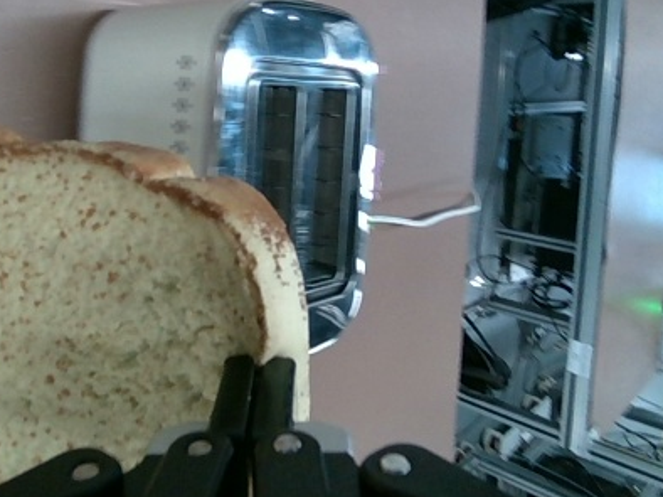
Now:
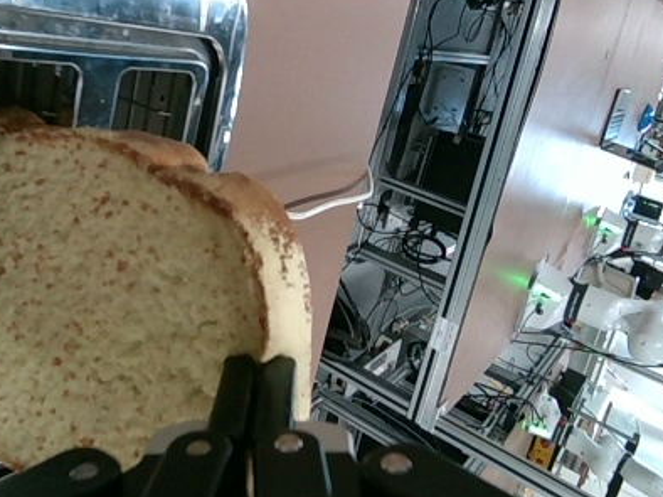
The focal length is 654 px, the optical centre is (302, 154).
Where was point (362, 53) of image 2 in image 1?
[450, 96]
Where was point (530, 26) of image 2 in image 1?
[603, 61]
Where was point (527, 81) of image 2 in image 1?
[609, 111]
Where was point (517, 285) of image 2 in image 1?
[650, 311]
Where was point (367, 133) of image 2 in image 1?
[465, 160]
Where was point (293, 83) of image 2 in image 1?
[400, 123]
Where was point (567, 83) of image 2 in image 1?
[654, 106]
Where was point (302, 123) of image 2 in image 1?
[412, 154]
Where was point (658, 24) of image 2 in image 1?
out of view
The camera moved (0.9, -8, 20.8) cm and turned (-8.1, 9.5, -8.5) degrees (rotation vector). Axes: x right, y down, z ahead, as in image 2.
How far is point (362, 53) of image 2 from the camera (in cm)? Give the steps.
Match in image 1: (450, 96)
Lens distortion: small
Corrected for the turn = (450, 96) rotated by (8.1, -9.5, 8.5) degrees = (355, 18)
Disparity in y = 18 − 53 = -35 px
Pixels from centre = 18 − 154 = -136 px
Depth = (focal length × move down − pixels from centre × move ahead) ÷ disparity = (654 × (-8) − (-136) × 20.8) ÷ (-35) = (-5232 − (-2828.8)) ÷ (-35) = -2403.2 ÷ (-35) = 68.7 cm
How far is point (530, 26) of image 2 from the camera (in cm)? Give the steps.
Match in image 1: (603, 61)
Lens distortion: small
Corrected for the turn = (603, 61) rotated by (8.1, -9.5, 8.5) degrees = (502, 10)
Disparity in x = 502 − 530 = -28 px
Pixels from centre = 502 − 302 = 200 px
Depth = (focal length × move right − pixels from centre × move ahead) ÷ disparity = (654 × 0.9 − 200 × 20.8) ÷ (-28) = (588.6 − 4160) ÷ (-28) = -3571.4 ÷ (-28) = 127.5 cm
